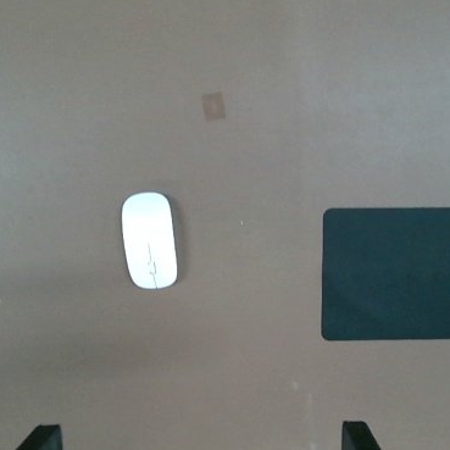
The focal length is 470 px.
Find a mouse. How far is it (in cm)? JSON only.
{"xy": [148, 222], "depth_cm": 54.9}
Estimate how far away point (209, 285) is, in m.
0.574
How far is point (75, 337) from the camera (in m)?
0.583
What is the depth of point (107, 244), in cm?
56.6
